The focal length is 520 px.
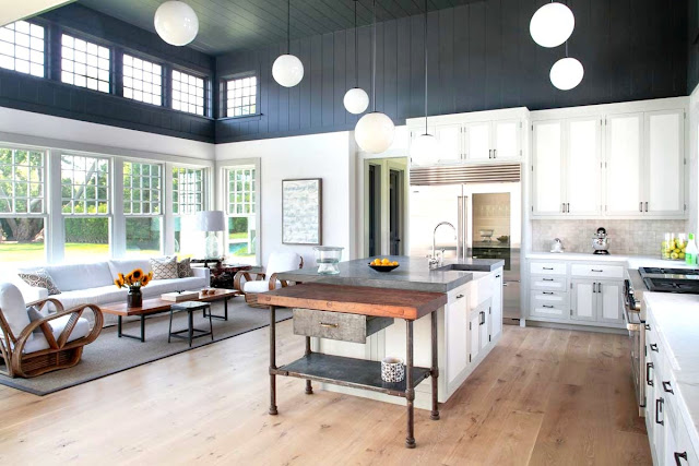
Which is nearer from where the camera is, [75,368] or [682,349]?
[682,349]

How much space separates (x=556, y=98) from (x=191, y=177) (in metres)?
5.90

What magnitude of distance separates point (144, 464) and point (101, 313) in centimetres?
233

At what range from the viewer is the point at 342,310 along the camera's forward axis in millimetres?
3139

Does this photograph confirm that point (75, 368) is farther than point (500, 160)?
No

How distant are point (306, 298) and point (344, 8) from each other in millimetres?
5125

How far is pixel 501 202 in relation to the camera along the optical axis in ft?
20.5

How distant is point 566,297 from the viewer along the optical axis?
6031mm

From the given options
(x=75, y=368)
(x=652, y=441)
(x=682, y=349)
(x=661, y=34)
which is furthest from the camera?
(x=661, y=34)

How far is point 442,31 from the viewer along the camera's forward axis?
7137 mm

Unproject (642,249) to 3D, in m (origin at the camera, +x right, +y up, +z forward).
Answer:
(3.52, -0.20, 6.19)

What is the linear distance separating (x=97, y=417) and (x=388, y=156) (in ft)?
17.5

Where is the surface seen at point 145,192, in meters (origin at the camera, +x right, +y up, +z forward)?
(-3.15, 0.62, 7.97)

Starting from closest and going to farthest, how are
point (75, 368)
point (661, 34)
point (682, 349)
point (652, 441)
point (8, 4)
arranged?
point (682, 349)
point (652, 441)
point (8, 4)
point (75, 368)
point (661, 34)

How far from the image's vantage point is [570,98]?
20.9ft

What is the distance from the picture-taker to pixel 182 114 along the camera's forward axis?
8445 millimetres

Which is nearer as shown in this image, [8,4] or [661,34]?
[8,4]

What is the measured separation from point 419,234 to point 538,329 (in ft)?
6.05

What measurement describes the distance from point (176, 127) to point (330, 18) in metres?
3.03

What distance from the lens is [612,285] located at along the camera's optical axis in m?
5.80

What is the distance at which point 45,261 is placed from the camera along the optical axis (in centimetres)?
654

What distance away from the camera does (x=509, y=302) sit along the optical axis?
628 centimetres

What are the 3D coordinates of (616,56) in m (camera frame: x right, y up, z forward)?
(3.20, 2.12, 6.17)
